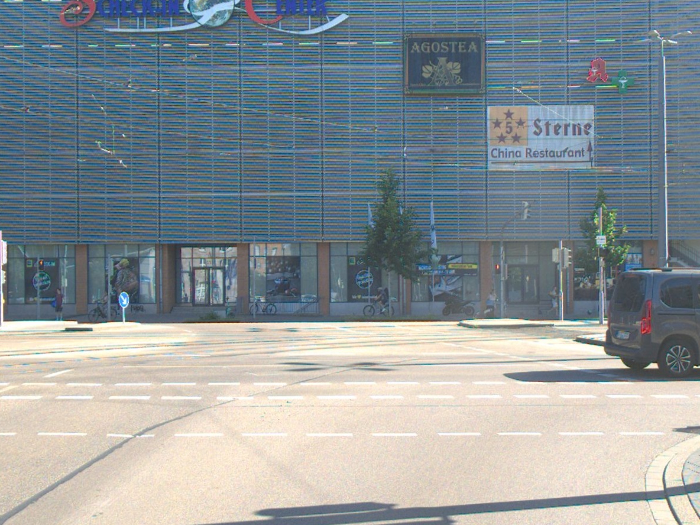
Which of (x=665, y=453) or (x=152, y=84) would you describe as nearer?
(x=665, y=453)

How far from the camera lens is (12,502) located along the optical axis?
6.81 m

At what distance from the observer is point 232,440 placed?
951cm

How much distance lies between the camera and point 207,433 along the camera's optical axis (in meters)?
10.1

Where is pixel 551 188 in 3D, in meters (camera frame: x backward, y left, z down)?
(-62.20, -13.19, -4.61)

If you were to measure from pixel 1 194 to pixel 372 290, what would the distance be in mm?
25205

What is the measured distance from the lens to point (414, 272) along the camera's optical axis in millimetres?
54944

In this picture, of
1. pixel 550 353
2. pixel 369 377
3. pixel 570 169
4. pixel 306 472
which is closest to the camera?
pixel 306 472

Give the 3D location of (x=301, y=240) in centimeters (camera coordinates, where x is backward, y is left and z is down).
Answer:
(-6285, 319, -140)

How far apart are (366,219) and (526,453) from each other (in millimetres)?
53912

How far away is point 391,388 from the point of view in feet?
46.4

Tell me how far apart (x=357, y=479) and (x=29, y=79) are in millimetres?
61678

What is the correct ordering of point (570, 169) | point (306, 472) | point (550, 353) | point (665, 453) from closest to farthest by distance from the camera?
point (306, 472)
point (665, 453)
point (550, 353)
point (570, 169)

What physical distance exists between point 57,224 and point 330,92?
19.7 m

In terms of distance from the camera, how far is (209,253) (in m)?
65.8

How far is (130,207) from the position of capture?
209ft

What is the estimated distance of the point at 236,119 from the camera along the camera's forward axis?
6335cm

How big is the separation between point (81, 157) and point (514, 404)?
5550cm

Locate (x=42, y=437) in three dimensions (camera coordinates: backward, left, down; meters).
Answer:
(-9.45, 3.03, 1.65)

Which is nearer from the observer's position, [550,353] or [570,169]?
[550,353]

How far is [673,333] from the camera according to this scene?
16164mm

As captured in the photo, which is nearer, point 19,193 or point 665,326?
point 665,326

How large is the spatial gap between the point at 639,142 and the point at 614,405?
5298 cm
